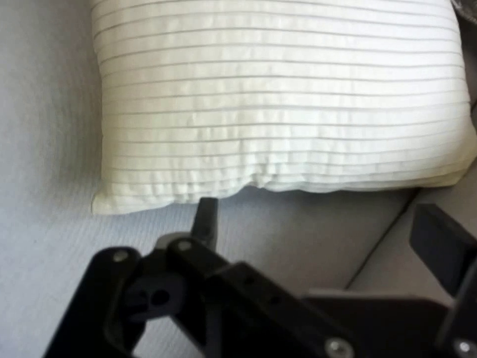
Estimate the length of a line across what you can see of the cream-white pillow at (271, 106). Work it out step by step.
Actual size ≈ 38.4 cm
Endpoints: (102, 107), (470, 105)
Size in pixels = √((470 - 102)² + (107 - 105)²) = 368 px
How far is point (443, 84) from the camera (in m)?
0.372
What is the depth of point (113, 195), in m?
0.343
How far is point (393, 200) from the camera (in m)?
0.465
